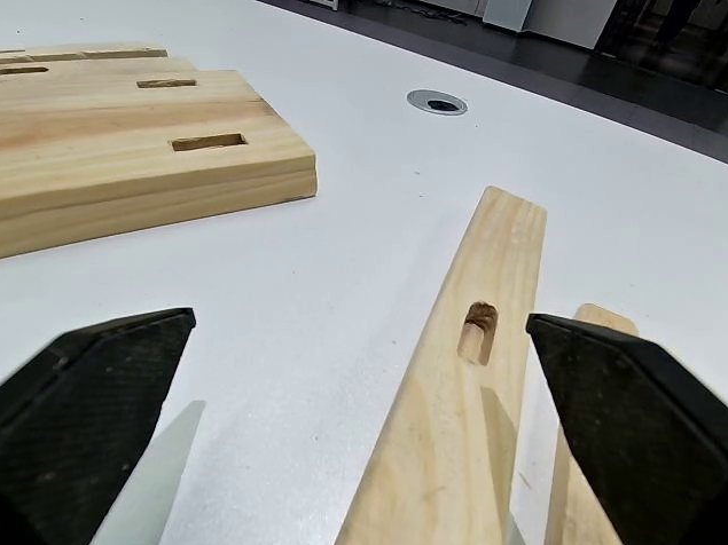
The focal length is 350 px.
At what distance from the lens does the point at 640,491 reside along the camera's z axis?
0.190 ft

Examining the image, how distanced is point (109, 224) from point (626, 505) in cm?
20.2

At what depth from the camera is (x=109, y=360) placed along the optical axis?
65 mm

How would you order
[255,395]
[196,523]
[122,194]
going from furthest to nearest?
[122,194], [255,395], [196,523]

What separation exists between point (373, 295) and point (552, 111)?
0.338 meters

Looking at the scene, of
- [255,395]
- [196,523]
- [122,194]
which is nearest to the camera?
[196,523]

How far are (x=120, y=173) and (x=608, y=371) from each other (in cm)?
19.1

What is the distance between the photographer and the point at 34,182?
0.478ft

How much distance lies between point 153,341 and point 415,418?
0.236 ft

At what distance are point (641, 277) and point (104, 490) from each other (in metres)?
0.242

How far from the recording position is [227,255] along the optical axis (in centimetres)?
16.2

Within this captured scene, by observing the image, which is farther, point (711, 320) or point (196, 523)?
point (711, 320)

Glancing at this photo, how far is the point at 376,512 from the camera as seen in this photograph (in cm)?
8.0

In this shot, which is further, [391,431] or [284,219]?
[284,219]

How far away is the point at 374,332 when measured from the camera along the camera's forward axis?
141mm

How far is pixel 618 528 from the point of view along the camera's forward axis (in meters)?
0.062

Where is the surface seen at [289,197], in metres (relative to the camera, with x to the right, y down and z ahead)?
(-0.041, -0.041, 0.195)

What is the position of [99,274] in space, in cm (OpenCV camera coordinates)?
(-11.0, 0.1, 14.5)

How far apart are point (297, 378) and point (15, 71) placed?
289 millimetres

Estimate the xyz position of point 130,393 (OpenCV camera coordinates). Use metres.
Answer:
(-0.048, 0.025, 0.070)

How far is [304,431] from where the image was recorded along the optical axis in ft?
0.361

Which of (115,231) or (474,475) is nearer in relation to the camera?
(474,475)

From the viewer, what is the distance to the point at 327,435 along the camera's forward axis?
0.360 feet
